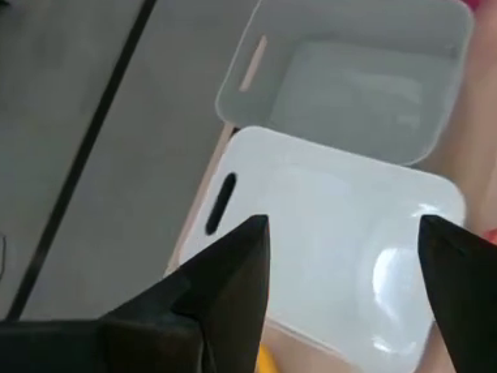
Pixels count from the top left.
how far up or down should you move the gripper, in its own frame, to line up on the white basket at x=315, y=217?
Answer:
down: 12.5 cm
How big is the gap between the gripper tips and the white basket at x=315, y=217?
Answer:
28.3 cm
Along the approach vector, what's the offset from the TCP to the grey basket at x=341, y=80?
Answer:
33.3 cm
